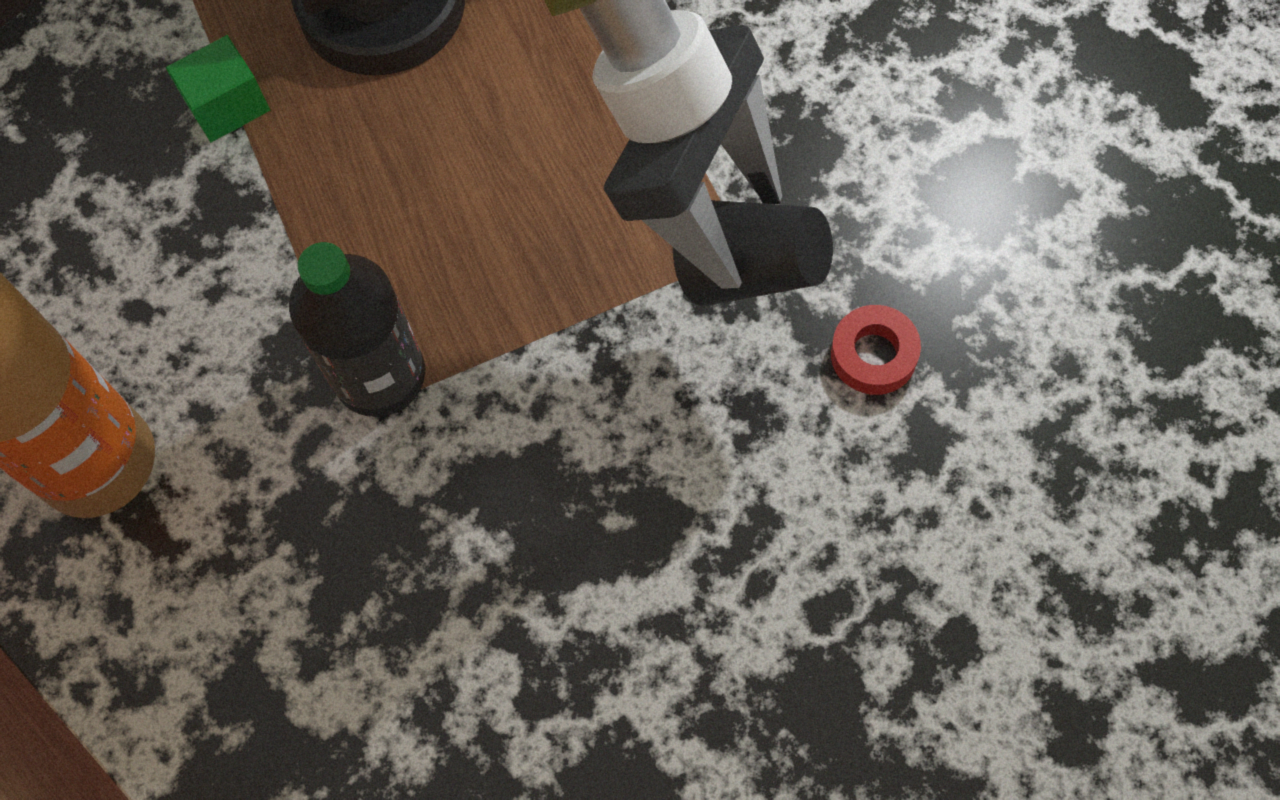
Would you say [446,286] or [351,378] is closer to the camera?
[351,378]

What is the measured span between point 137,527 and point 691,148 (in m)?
0.484

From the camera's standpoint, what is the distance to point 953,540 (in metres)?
1.028

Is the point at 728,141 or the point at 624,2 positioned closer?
the point at 624,2

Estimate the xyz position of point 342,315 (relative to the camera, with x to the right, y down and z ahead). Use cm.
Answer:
(-18.8, -5.3, 95.0)

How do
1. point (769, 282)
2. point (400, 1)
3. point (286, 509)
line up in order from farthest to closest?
point (400, 1) > point (286, 509) > point (769, 282)

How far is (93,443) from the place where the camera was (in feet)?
3.214

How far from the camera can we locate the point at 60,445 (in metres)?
0.951

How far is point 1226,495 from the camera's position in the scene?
3.387 feet

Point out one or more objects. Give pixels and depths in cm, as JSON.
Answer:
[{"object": "block", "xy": [218, 88], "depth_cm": 112.9}, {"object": "bottle", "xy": [356, 330], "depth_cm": 95.9}]

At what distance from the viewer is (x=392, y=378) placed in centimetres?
103.1

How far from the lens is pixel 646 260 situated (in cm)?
111.6

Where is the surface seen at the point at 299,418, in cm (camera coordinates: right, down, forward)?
(-24.5, 1.3, 108.1)

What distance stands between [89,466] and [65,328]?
0.168 m

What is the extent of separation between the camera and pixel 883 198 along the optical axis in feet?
3.699

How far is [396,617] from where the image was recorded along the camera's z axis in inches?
40.31

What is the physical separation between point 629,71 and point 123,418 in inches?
16.73

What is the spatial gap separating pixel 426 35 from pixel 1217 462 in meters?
0.663
